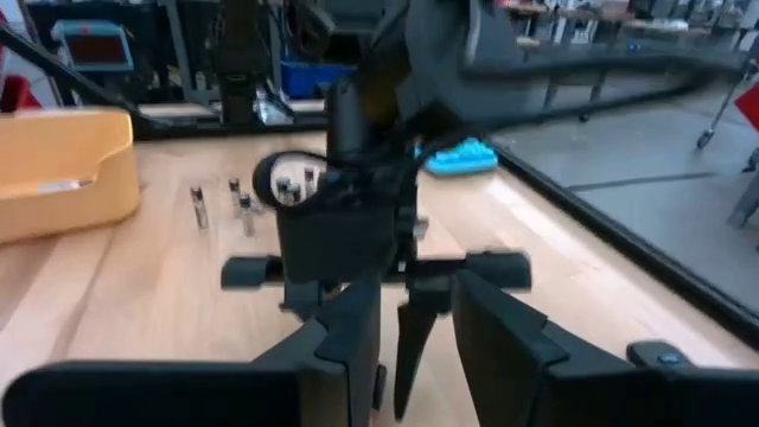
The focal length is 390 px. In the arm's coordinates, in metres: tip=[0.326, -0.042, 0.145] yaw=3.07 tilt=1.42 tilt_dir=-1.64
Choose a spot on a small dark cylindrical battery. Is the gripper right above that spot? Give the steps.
Small dark cylindrical battery: pixel (233, 182)
Spot straight below the gripper: below the image
Error right in the image ≈ -0.162 m
Error up in the image ≈ 0.272 m
Image right, in the arm's axes = (cos(yaw), sin(yaw)) = (cos(3.07), sin(3.07)) = (-0.997, 0.072)
Image up, in the arm's axes = (-sin(yaw), cos(yaw)) = (-0.072, -0.997)
Move = error right × image right + error up × image up = -0.162 × (-0.997, 0.072) + 0.272 × (-0.072, -0.997) = (0.142, -0.283) m
New position = tip + move = (0.326, -0.042) + (0.142, -0.283) = (0.468, -0.325) m
Length of the move = √(0.142² + (-0.283)²) = 0.317 m
Lined up (within 0.02 m)? 0.317 ≥ 0.02, so no
